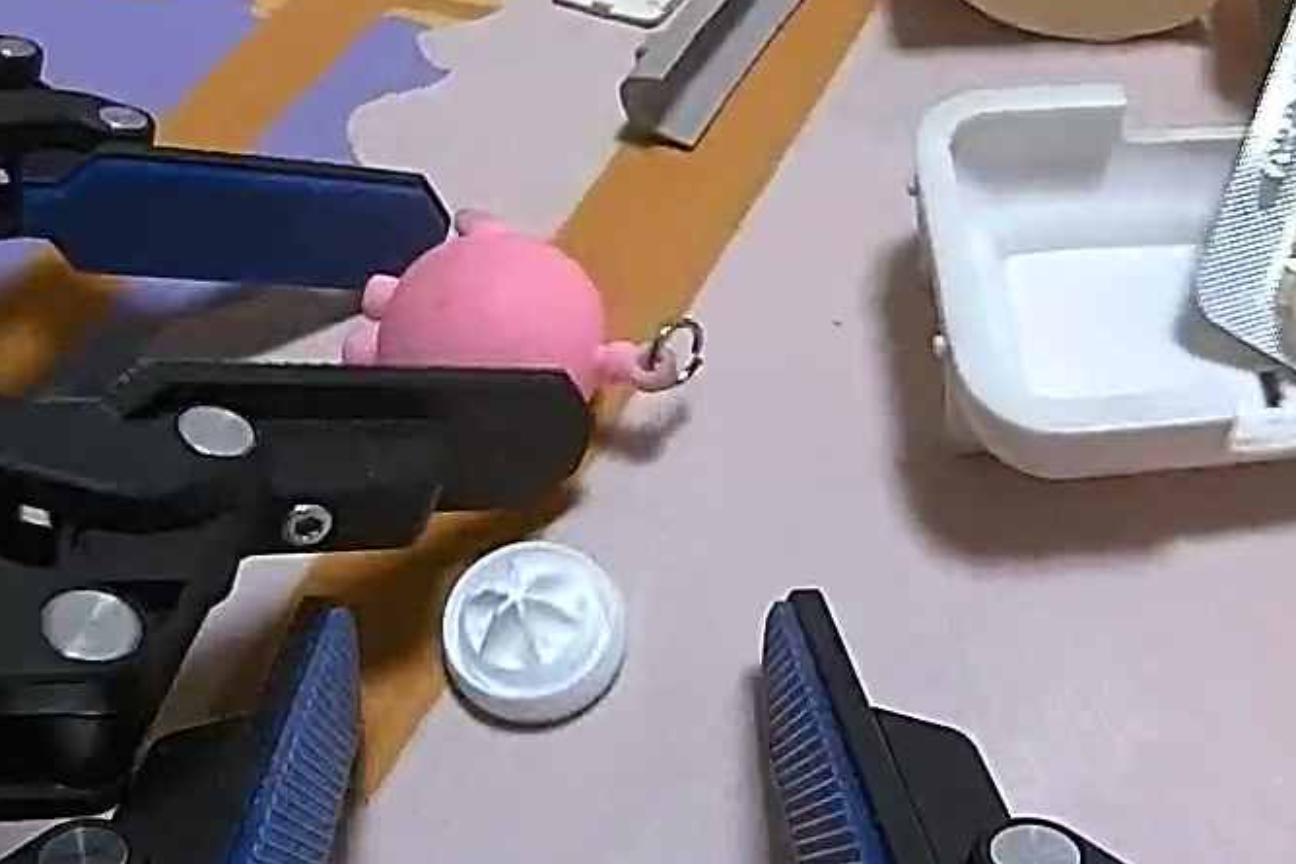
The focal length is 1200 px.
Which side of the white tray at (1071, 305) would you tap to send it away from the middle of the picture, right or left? Left.
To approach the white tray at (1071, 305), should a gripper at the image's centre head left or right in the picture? Right.
